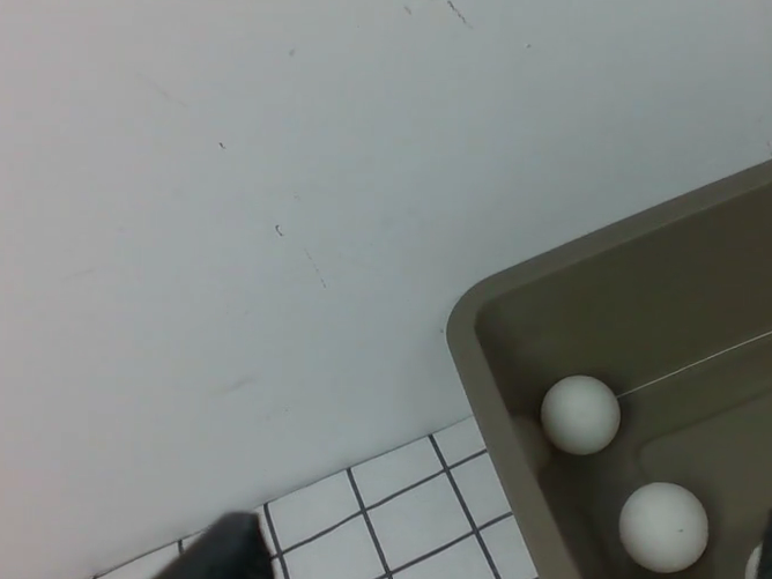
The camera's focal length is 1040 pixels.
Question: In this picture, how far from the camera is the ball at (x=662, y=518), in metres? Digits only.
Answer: 0.450

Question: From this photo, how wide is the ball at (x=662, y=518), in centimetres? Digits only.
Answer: 3.8

